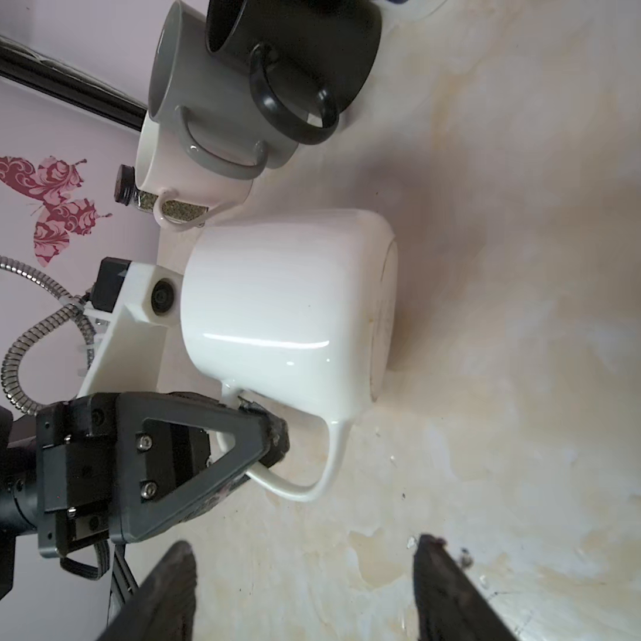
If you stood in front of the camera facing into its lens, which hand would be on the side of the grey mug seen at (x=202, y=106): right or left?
right

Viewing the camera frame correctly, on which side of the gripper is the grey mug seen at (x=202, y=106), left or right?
left

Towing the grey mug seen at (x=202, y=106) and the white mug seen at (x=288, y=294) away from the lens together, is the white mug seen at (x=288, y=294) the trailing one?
yes

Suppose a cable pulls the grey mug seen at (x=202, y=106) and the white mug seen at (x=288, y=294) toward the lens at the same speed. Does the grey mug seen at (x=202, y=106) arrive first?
no

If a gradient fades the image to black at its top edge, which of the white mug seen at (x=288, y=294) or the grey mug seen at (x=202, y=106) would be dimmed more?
the grey mug

